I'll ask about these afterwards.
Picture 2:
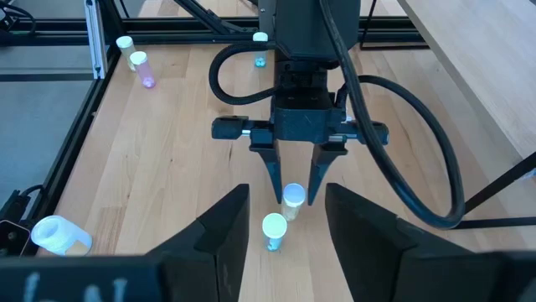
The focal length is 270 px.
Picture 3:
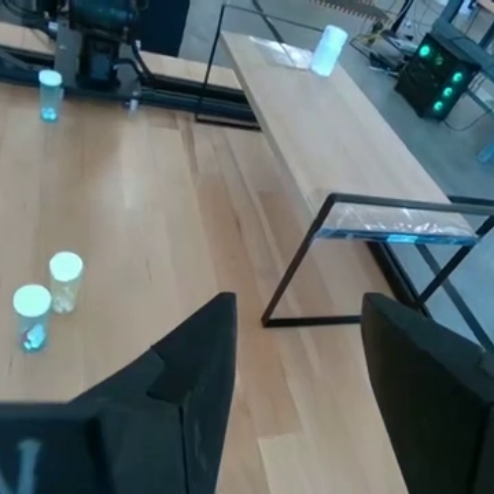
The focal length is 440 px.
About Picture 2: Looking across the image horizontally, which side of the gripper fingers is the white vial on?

left

